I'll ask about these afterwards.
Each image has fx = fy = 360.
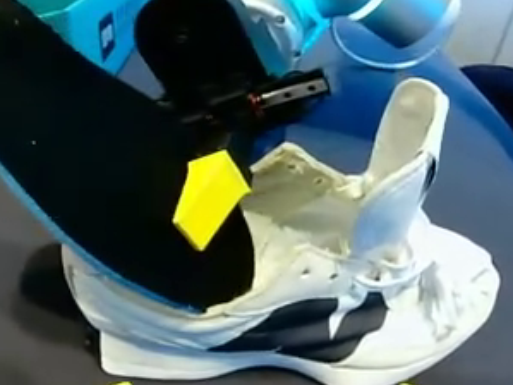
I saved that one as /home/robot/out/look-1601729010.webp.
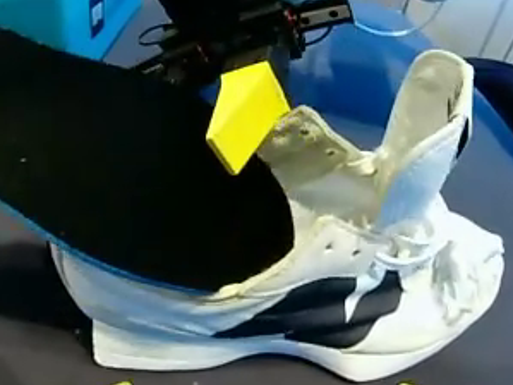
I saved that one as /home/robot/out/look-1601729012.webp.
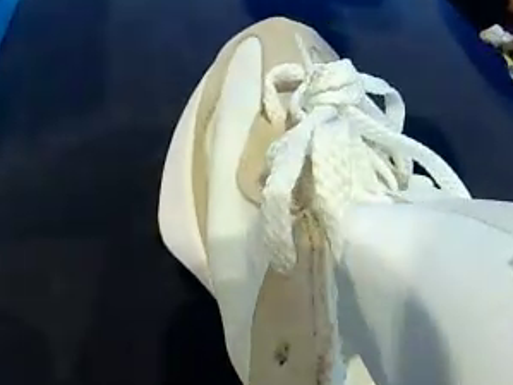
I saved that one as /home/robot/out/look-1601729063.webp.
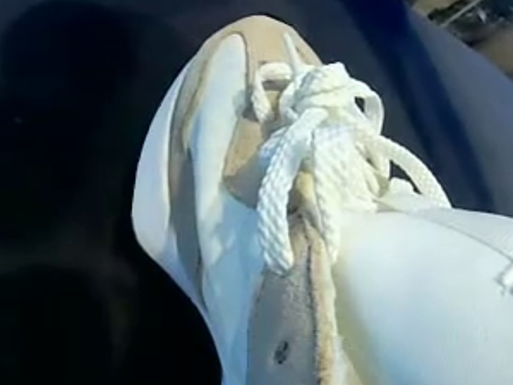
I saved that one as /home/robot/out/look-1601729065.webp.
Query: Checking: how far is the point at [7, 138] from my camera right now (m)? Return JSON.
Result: {"answer_m": 0.167}
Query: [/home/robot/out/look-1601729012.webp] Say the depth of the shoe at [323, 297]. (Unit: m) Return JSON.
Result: {"answer_m": 0.157}
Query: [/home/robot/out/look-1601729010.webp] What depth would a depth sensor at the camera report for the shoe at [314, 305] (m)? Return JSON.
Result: {"answer_m": 0.163}
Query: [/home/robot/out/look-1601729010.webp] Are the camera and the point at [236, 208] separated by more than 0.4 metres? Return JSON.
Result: {"answer": false}
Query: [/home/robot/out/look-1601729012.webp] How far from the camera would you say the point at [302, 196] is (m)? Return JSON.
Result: {"answer_m": 0.194}
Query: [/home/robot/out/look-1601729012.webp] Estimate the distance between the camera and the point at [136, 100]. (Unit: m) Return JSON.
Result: {"answer_m": 0.112}
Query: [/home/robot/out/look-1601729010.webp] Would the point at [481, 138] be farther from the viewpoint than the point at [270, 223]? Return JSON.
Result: {"answer": true}
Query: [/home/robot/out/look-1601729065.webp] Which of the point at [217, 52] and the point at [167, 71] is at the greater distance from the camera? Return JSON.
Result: {"answer": "point at [167, 71]"}
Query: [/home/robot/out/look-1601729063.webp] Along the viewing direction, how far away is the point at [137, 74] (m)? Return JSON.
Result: {"answer_m": 0.323}
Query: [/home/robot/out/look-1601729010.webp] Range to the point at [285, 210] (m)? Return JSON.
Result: {"answer_m": 0.205}
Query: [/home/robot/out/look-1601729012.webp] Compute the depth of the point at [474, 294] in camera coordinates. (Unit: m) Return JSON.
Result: {"answer_m": 0.185}
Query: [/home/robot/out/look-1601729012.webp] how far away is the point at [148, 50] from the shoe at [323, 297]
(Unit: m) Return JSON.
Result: {"answer_m": 0.433}
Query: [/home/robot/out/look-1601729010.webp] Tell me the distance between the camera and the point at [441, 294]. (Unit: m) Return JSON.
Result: {"answer_m": 0.181}
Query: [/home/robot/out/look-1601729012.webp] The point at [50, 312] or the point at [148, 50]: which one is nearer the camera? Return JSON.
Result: {"answer": "point at [50, 312]"}
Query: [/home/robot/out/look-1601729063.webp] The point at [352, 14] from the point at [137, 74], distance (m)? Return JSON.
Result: {"answer_m": 0.264}
